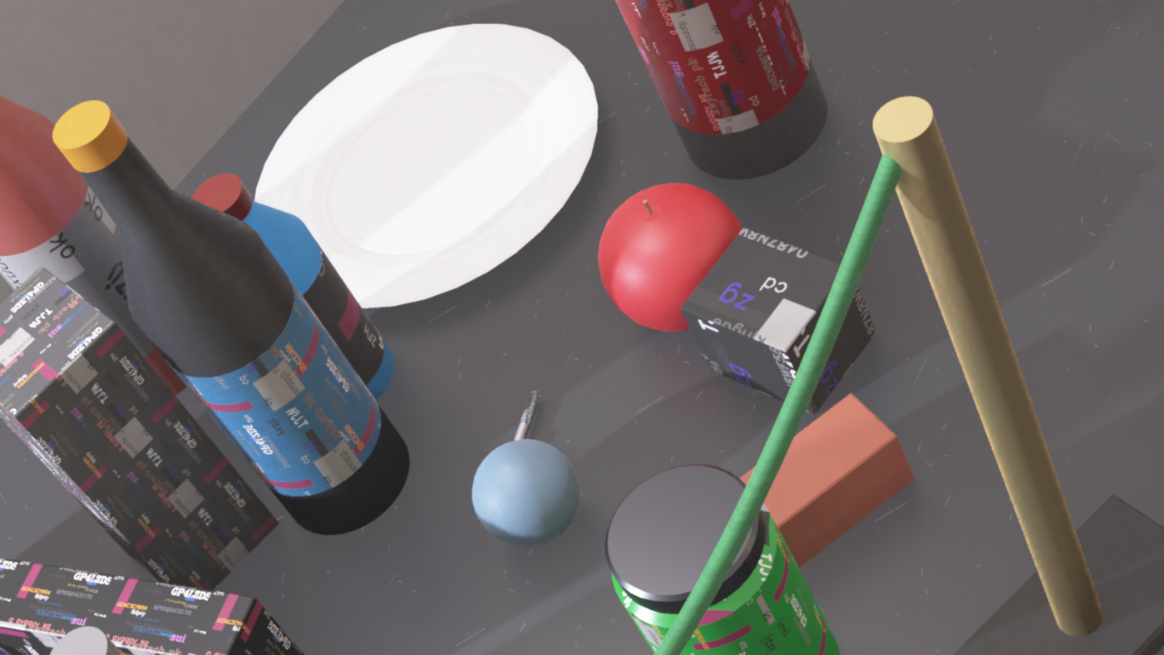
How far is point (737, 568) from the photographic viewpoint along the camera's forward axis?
3.218ft

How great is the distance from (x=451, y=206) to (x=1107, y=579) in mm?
498

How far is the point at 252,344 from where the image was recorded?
3.728 ft

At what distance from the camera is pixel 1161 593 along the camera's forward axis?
1.039 metres

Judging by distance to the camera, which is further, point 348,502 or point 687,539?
point 348,502

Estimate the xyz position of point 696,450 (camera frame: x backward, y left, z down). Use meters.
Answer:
(-1.203, -0.061, 0.066)

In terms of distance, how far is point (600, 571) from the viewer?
3.859 ft

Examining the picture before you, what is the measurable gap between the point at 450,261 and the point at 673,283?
18.6 cm

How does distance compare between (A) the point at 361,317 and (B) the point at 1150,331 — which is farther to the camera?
(A) the point at 361,317

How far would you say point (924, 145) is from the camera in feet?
2.600

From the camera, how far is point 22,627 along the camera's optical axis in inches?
46.28

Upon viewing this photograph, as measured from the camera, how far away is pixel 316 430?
1191mm

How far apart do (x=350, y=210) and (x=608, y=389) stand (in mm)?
248

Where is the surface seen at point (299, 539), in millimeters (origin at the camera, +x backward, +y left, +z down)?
(-1262, 158, 119)

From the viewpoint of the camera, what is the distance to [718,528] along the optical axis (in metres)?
0.995

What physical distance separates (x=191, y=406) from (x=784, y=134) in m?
0.389

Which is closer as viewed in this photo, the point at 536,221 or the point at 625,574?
the point at 625,574
